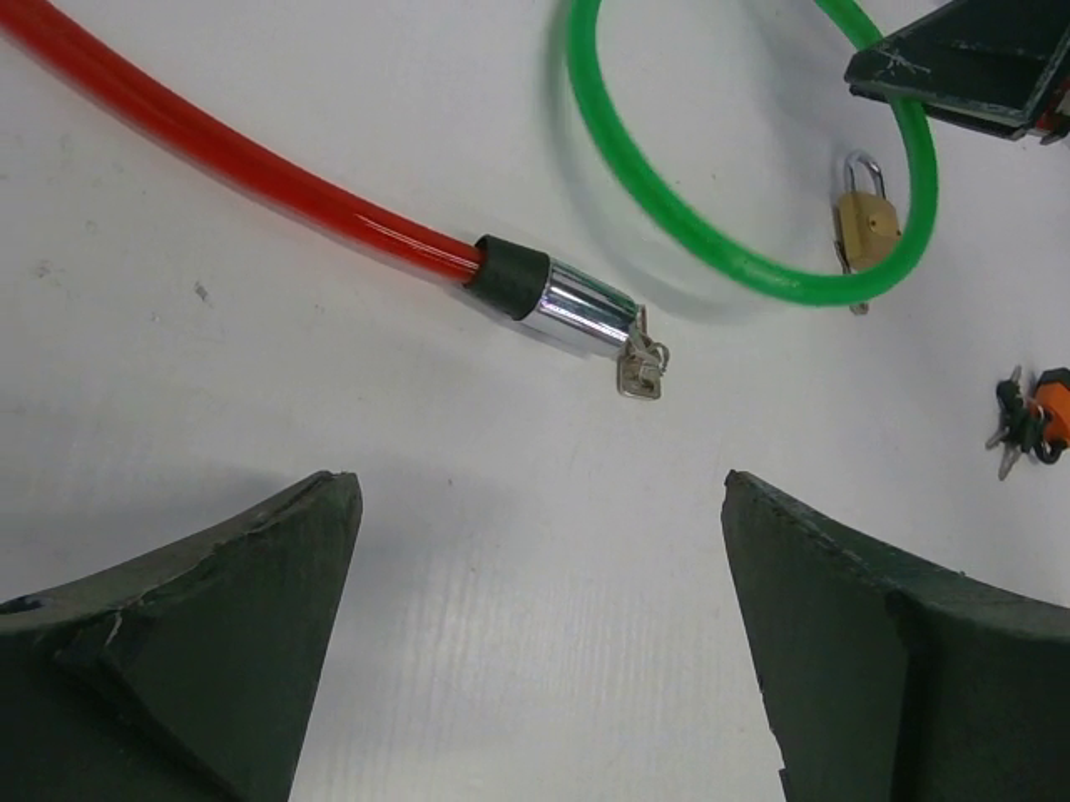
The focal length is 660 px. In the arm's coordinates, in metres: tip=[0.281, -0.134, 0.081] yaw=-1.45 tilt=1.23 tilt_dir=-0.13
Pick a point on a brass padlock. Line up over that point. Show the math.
Brass padlock: pixel (866, 218)
Going straight down, the gripper lands at: (419, 512)
Offset right in the image ~ 0.241 m
Offset up in the image ~ 0.176 m
Image right, in the arm's axes = (cos(yaw), sin(yaw)) = (cos(-1.45), sin(-1.45)) = (0.121, -0.993)
Image up, in the arm's axes = (-sin(yaw), cos(yaw)) = (0.993, 0.121)
Move = offset right * image right + offset up * image up = 0.241 * (0.121, -0.993) + 0.176 * (0.993, 0.121) = (0.204, -0.218) m
Target = tip + move = (0.281, -0.134) + (0.204, -0.218) = (0.485, -0.352) m
Length of the move = sqrt(0.204**2 + (-0.218)**2) = 0.299 m
Lined up to begin with (within 0.02 m)? 0.299 >= 0.02, so no
